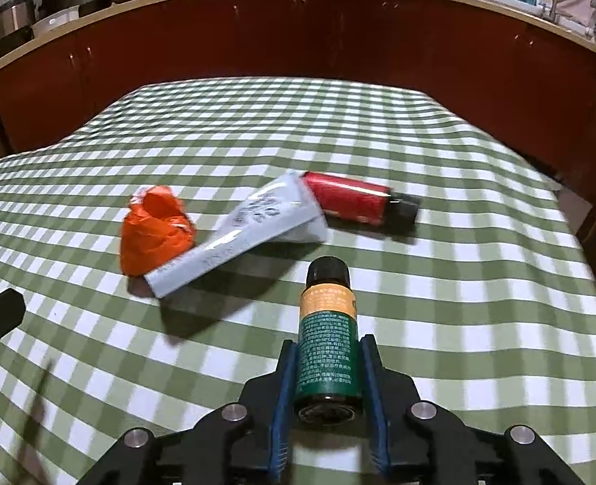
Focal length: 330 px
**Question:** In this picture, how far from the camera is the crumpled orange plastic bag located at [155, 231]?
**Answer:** Roughly 5.9 inches

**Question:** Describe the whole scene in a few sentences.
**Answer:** A table covered with a checked cloth holds a few small items, including a dark green bottle, a white tube, a red container and a crumpled orange object. A black gripper reaches in from the bottom with its fingers on either side of the bottle. Reddish-brown cabinets with a light countertop run along the background.

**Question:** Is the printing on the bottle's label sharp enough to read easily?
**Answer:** No, the printing is too small and soft to read easily.

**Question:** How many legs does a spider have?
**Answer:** Eight legs

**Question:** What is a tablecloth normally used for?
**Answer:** It is used to cover and protect a table.

